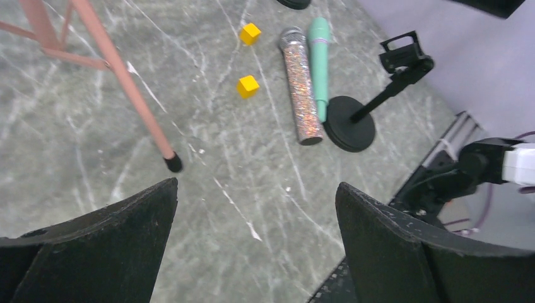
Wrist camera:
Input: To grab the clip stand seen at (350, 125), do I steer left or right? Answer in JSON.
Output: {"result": "right"}
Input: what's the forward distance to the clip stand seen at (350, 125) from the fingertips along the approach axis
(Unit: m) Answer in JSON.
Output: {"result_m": 0.278}
